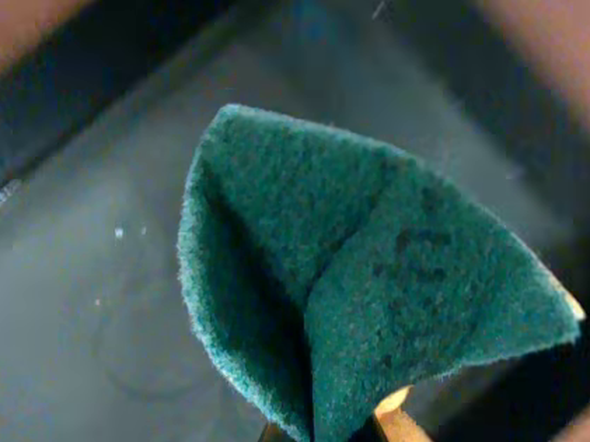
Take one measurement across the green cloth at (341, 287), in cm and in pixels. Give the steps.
Actual size ~ 4.8 cm
Opposite edges: (245, 395), (439, 178)
Size in pixels = sqrt((439 - 245)**2 + (395 - 178)**2) = 291 px
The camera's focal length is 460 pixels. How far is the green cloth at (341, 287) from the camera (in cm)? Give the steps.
Depth = focal length * actual size / size in pixels = 460 * 4.8 / 291 = 7.6 cm
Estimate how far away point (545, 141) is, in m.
0.155
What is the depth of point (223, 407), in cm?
16.8
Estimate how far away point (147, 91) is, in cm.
16.9
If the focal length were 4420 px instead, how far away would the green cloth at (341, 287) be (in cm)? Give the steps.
Depth = focal length * actual size / size in pixels = 4420 * 4.8 / 291 = 72.9 cm
